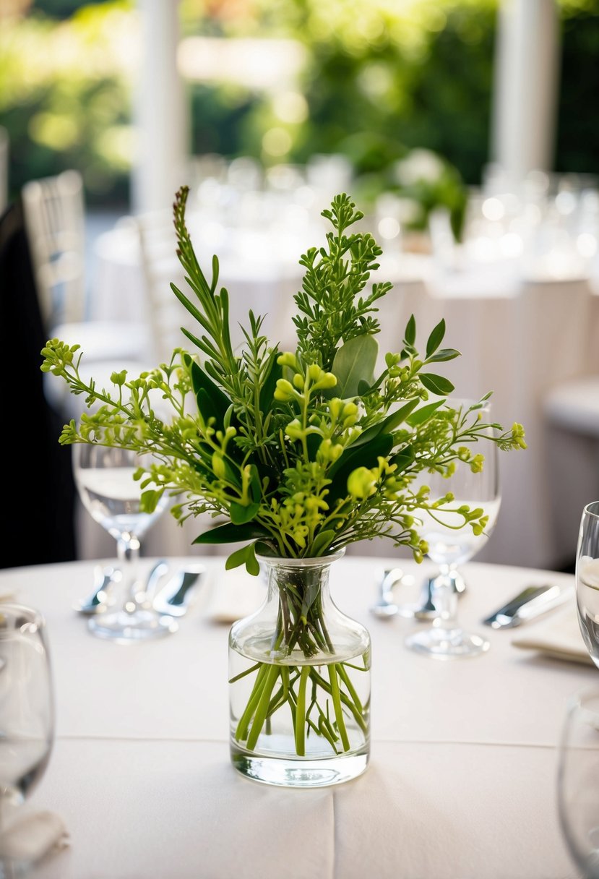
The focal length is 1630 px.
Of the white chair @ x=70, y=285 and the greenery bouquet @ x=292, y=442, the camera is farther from the white chair.
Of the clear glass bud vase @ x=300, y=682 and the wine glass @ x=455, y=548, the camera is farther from the wine glass.
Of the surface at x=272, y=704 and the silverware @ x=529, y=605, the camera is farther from the silverware @ x=529, y=605.
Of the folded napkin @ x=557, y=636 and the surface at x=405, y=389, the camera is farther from the folded napkin @ x=557, y=636.
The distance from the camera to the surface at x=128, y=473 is 1.179 m.
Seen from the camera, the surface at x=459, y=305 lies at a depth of 2.550 m.
